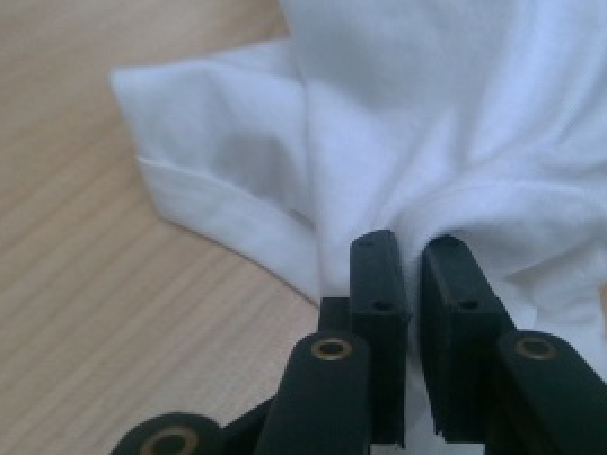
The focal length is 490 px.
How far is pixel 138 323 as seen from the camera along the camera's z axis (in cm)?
14.0

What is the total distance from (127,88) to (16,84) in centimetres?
6.0

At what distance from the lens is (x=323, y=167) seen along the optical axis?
127mm

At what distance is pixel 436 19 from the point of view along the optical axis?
0.423 feet

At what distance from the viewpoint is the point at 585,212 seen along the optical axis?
0.103m

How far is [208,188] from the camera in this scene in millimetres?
148

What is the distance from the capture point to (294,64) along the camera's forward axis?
0.164m

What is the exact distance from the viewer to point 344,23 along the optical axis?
5.17 inches

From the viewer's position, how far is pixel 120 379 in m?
0.132

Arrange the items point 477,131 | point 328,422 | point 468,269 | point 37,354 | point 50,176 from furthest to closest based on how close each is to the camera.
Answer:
point 50,176 > point 37,354 > point 477,131 > point 468,269 > point 328,422

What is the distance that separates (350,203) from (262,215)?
0.032m

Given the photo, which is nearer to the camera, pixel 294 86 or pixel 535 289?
pixel 535 289

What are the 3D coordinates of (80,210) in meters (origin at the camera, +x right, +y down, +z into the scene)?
(-0.069, -0.005, 0.160)

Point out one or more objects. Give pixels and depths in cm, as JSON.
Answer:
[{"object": "white T-shirt", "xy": [463, 120], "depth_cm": 11.8}]

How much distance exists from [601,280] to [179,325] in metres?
0.114

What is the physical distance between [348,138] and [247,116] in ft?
0.104

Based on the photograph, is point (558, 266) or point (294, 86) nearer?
point (558, 266)

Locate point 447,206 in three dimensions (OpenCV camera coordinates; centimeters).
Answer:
(3.0, -0.4, 9.8)
